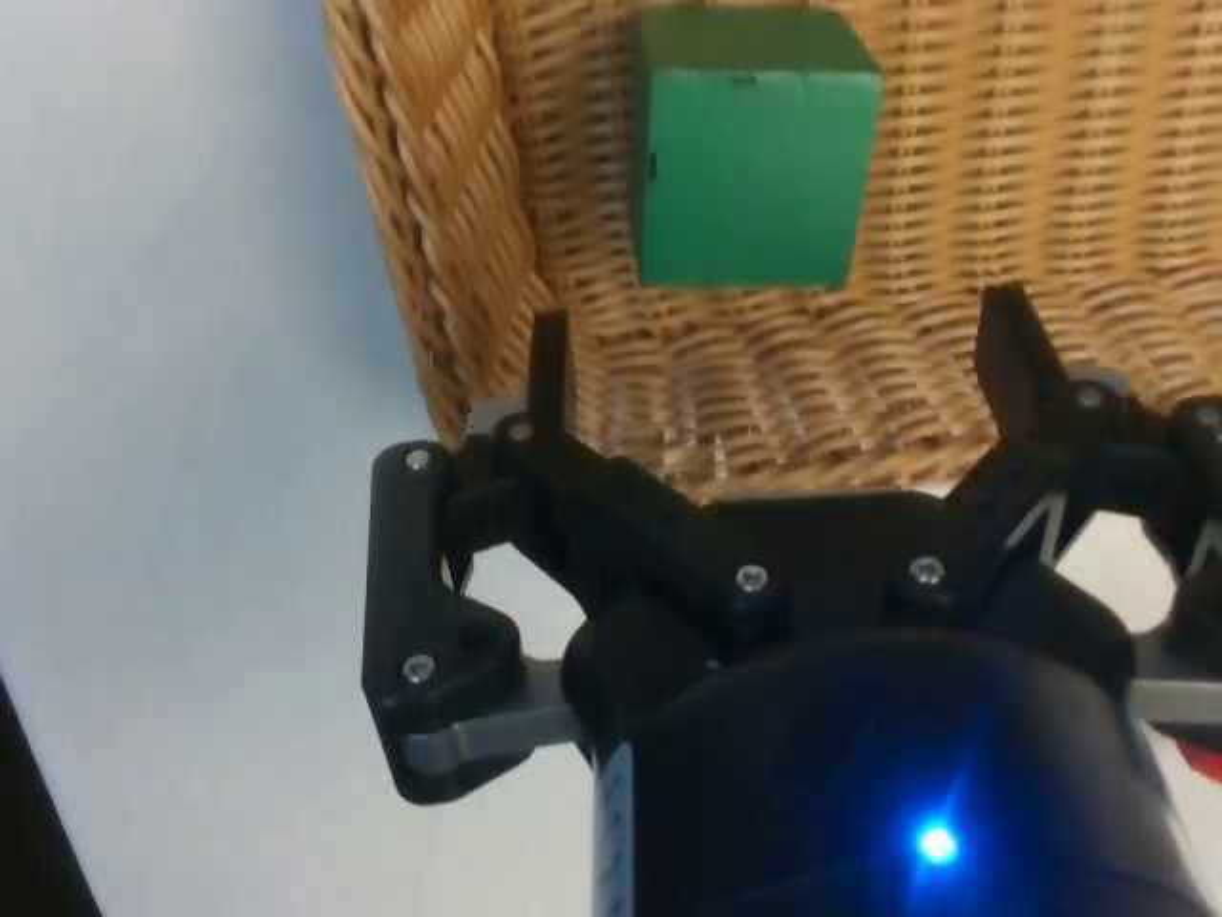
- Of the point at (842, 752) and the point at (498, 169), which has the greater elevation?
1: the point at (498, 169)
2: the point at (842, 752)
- 2: the point at (842, 752)
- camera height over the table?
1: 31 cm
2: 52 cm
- 1: 31 cm
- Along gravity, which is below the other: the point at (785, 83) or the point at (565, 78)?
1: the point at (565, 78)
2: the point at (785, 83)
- 1: the point at (565, 78)
